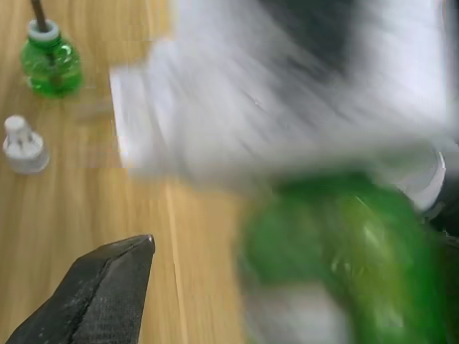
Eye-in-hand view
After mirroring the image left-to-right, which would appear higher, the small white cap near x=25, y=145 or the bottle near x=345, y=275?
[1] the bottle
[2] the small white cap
[2]
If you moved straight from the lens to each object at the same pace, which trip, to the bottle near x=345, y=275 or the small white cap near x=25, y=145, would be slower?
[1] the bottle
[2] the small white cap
[2]
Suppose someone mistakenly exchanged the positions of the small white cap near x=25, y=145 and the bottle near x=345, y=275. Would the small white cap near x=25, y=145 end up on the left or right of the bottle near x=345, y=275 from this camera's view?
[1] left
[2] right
[2]
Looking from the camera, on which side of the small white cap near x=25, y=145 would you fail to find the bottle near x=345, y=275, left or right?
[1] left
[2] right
[1]
